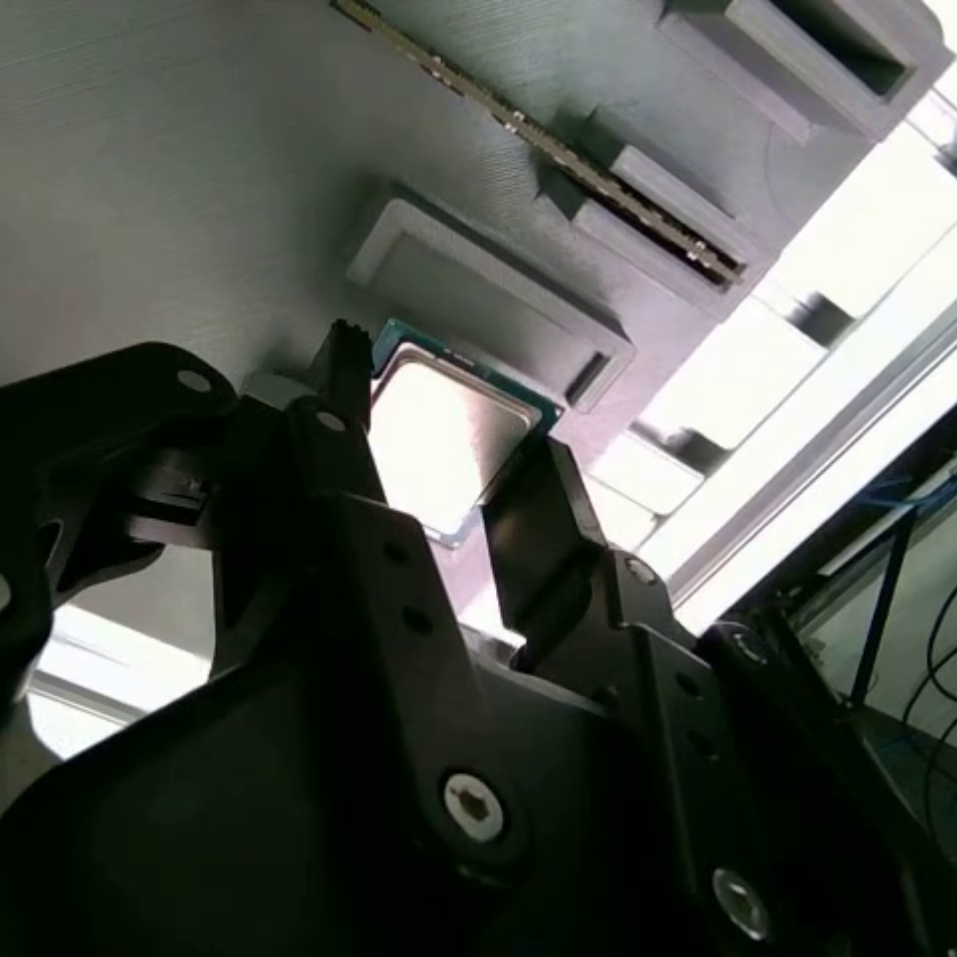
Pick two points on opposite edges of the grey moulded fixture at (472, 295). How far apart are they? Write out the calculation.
Real span ≈ 5.9 cm
Edges: (362, 225), (611, 383)
Span in pixels = sqrt((611 - 362)^2 + (383 - 225)^2) = 295 px
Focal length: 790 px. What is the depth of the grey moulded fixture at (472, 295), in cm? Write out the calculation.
Depth = focal length * real span / span in pixels = 790 * 5.9 / 295 = 15.8 cm
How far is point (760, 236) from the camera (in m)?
0.158
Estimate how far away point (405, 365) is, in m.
0.143
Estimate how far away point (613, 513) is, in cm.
20.3
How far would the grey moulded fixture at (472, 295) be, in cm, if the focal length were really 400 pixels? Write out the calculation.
Depth = focal length * real span / span in pixels = 400 * 5.9 / 295 = 8.0 cm
